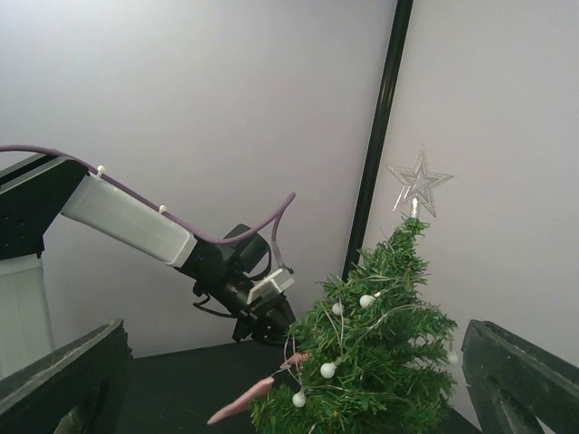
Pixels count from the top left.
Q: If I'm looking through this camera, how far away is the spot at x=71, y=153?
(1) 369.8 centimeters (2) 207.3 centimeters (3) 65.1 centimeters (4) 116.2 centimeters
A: 3
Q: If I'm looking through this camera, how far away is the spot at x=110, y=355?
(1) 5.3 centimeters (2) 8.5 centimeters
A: 2
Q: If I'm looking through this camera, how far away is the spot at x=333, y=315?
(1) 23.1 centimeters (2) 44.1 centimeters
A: 2
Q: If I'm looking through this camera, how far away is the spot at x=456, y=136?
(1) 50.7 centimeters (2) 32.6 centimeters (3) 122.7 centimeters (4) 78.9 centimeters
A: 4
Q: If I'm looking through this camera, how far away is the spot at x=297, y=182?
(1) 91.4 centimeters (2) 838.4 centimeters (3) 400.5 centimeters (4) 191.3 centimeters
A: 1
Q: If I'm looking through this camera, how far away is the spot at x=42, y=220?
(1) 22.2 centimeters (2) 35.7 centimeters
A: 2
